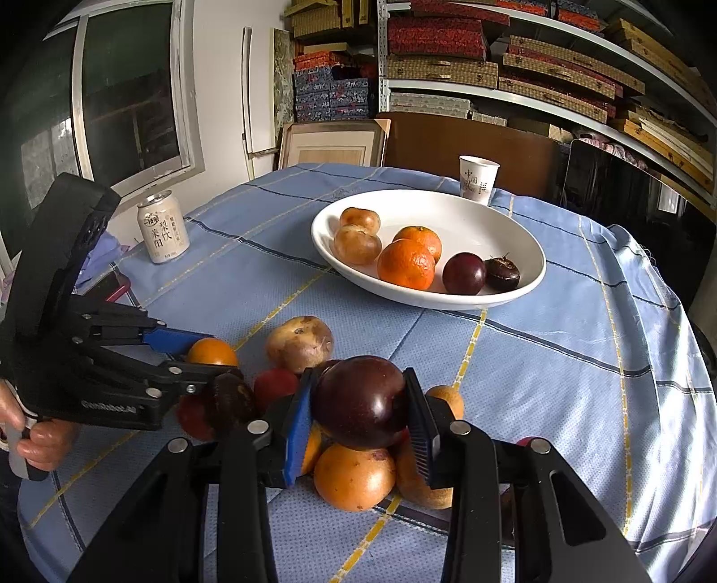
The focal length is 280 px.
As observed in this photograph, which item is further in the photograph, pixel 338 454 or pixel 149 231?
pixel 149 231

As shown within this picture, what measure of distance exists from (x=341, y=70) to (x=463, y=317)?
66.97 inches

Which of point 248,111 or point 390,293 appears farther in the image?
point 248,111

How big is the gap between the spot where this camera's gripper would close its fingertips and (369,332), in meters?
0.086

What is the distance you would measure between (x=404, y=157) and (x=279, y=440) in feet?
4.531

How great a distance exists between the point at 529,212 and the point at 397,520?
0.527 metres

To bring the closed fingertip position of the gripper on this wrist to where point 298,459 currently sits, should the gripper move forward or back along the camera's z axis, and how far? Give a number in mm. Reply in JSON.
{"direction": "back", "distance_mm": 54}

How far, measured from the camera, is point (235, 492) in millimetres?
49

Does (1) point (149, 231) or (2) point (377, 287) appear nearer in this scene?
(2) point (377, 287)

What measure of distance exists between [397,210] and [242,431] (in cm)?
35.1

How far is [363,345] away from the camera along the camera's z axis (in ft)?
0.668

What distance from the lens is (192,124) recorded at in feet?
3.149

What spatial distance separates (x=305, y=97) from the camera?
1.300m

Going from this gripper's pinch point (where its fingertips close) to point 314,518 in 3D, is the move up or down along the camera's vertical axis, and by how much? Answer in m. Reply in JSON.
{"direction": "down", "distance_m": 0.073}

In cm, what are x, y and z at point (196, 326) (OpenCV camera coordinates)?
(-14.9, 1.9, 21.9)

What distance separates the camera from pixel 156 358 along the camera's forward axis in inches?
7.41

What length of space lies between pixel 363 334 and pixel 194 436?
141mm

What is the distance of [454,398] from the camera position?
0.142 m

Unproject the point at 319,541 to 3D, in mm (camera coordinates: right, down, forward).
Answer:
(-20, 118, 100)

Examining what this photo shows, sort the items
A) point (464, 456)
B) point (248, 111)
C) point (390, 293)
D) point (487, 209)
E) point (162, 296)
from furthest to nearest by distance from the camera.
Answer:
1. point (248, 111)
2. point (487, 209)
3. point (162, 296)
4. point (390, 293)
5. point (464, 456)

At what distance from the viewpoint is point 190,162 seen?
3.577 ft

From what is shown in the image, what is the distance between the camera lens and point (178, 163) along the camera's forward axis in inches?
40.73

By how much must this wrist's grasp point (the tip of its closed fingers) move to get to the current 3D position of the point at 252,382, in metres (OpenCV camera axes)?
(-0.076, 0.017, 0.048)

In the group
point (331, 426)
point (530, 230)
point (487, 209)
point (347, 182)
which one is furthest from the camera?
point (347, 182)

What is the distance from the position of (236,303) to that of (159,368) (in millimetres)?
134

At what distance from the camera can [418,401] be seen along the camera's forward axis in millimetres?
93

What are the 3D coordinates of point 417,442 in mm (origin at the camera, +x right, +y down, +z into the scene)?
(19, 46, 84)
